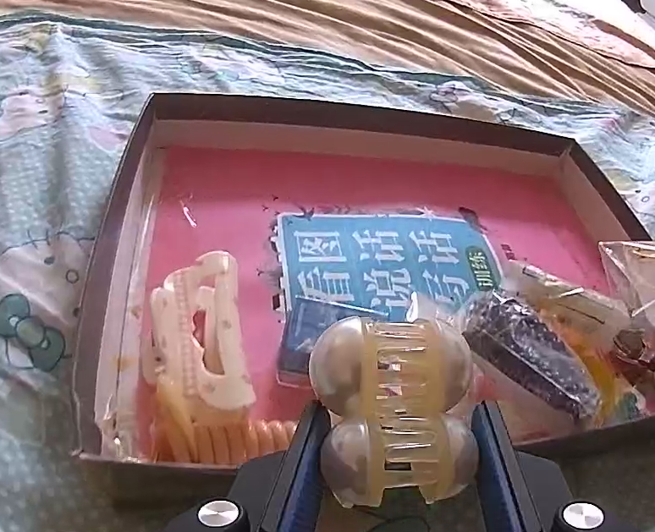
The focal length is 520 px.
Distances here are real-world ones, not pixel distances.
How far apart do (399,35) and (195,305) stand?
18.03 inches

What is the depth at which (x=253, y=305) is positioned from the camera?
23.7 centimetres

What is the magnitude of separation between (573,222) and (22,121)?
0.40 m

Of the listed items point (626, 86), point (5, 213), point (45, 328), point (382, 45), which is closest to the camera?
point (45, 328)

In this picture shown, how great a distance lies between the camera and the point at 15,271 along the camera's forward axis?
0.732ft

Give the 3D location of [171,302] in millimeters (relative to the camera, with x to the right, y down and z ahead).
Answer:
(-60, 13, 194)

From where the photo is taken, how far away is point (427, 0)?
24.80 inches

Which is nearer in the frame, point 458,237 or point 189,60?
point 458,237

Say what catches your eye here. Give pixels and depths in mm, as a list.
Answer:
- blue booklet (382, 278): 261 mm
- shallow box (366, 113): 324 mm

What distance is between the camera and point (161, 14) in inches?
19.02

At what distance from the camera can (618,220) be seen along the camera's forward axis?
308 mm

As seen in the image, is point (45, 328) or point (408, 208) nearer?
point (45, 328)

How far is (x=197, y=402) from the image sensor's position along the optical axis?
17.2 centimetres

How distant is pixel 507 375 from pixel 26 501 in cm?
19.2

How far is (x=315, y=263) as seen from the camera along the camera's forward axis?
26.1cm

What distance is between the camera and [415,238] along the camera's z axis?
0.937 ft

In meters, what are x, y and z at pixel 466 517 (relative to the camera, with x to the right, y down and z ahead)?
(0.052, 0.098, 0.182)

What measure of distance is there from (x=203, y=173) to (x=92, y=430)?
7.07 inches
